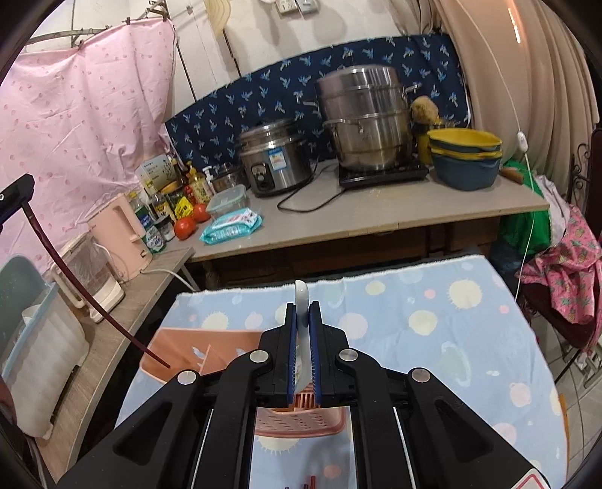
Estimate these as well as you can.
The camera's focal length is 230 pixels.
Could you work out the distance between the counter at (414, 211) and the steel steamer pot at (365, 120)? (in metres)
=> Around 0.28 meters.
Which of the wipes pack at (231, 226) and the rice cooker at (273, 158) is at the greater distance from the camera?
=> The rice cooker is further.
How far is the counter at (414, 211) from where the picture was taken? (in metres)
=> Depth: 0.51 meters.
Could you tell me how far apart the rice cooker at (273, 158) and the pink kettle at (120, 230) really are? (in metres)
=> 0.55 meters
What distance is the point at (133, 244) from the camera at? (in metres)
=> Its depth is about 0.59 meters.
